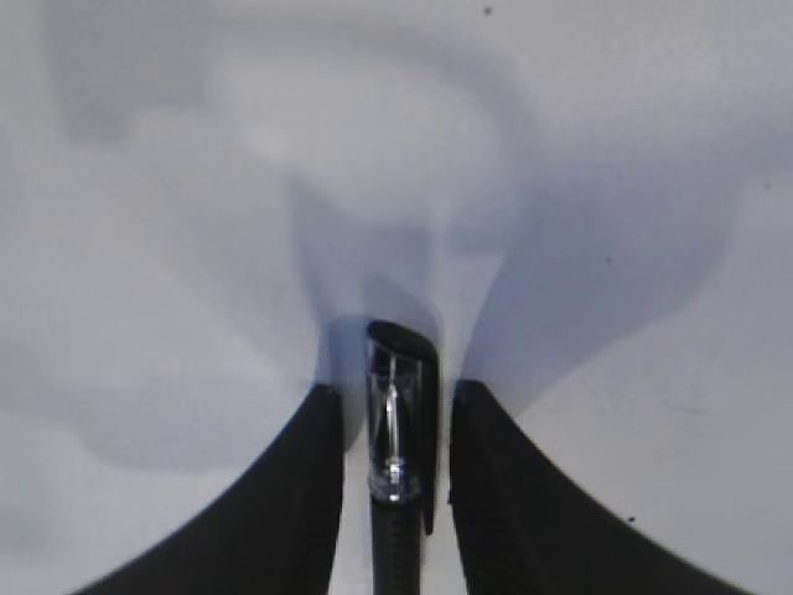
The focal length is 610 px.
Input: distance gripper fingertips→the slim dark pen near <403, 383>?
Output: 14 mm
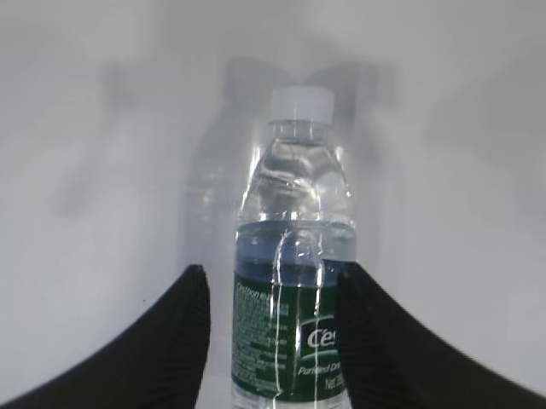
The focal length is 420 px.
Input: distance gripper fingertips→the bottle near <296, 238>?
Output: 72 mm
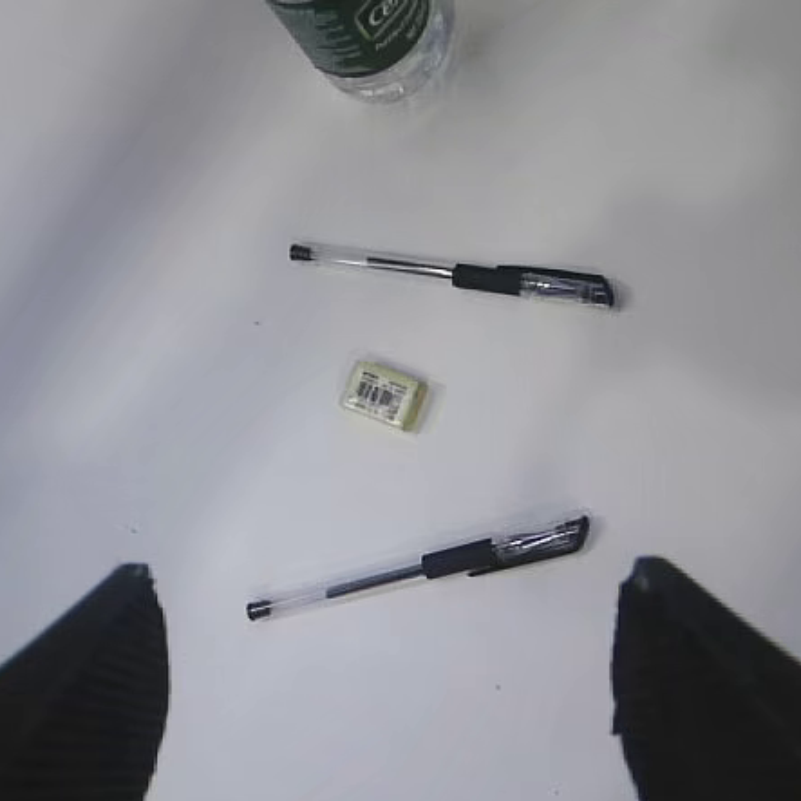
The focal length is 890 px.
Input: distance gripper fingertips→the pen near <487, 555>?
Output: 234 mm
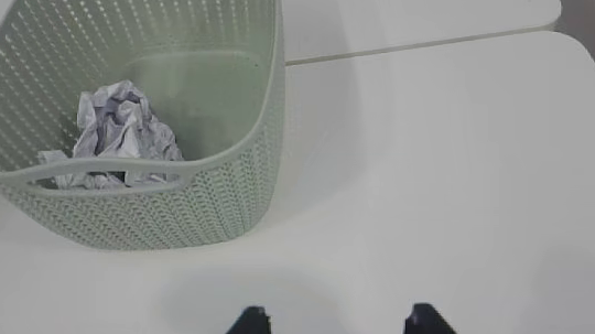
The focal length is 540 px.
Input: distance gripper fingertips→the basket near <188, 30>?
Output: 350 mm
